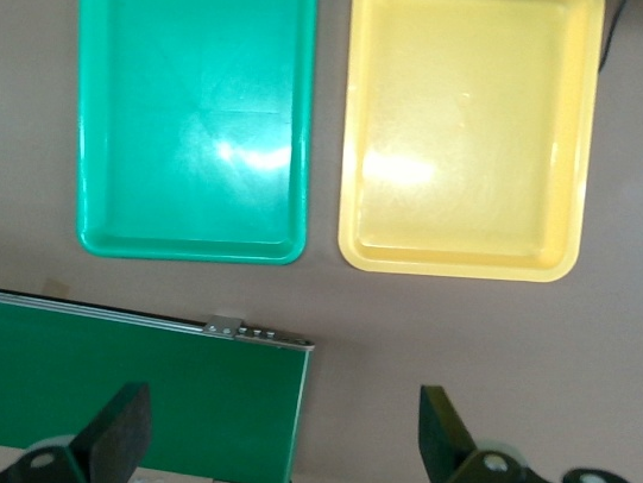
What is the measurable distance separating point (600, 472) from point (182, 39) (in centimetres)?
53.6

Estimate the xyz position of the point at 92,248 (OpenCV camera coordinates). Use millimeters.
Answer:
(-252, 7, 503)

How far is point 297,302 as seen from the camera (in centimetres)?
53.4

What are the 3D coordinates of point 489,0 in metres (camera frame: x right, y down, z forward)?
(0.186, -0.267, 0.500)

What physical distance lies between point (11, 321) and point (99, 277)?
9.7 cm

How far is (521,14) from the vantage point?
1.646 ft

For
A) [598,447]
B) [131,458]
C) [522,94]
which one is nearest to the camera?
[131,458]

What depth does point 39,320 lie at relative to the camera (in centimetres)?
46.5

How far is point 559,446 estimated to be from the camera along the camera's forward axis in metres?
0.550

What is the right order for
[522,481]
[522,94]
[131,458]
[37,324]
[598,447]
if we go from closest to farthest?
[522,481] → [131,458] → [37,324] → [522,94] → [598,447]

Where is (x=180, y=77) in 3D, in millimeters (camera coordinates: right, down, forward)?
(-159, -184, 509)

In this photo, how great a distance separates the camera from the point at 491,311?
0.535 metres

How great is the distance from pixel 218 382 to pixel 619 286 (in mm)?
466

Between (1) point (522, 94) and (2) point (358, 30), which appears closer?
(2) point (358, 30)

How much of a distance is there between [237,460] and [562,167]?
1.556 ft

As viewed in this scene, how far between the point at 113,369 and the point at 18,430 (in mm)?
117

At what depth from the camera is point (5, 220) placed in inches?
20.63

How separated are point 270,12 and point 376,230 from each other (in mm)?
271

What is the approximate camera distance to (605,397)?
545 millimetres

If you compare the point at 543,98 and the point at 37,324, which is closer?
the point at 37,324

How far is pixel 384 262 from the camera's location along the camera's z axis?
1.660ft

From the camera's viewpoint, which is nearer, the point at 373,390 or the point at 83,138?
the point at 83,138

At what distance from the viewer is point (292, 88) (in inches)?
20.09
